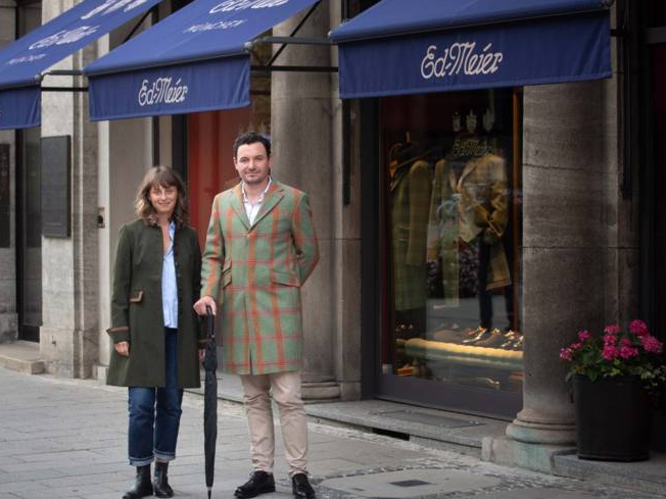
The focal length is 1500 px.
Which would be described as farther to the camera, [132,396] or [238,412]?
[238,412]

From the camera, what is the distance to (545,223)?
870 centimetres

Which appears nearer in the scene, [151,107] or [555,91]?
[555,91]

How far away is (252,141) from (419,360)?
12.2ft

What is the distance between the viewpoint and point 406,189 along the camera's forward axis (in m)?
11.2

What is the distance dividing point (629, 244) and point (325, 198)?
296 centimetres

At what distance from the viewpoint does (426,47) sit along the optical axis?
26.5ft

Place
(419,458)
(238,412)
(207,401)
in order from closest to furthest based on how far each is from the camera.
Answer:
(207,401), (419,458), (238,412)

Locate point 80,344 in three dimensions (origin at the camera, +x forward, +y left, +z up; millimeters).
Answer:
(13961, 2347, -882)

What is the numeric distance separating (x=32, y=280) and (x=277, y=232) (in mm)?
9162

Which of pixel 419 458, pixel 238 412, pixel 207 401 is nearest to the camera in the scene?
pixel 207 401

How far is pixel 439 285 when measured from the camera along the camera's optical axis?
35.9 feet

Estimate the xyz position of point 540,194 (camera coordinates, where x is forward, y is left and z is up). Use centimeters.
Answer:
(871, -121, 32)

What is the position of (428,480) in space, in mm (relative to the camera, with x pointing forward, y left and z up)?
(8499, -541, -1307)

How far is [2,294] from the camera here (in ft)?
54.1

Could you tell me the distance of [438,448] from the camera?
9.58 metres

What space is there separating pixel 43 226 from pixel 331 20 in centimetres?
455

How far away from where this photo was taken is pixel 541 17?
7364mm

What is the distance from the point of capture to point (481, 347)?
34.6 feet

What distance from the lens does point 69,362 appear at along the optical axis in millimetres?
14009

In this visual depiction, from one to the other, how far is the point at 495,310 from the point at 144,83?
2.95 metres

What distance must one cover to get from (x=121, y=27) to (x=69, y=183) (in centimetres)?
153
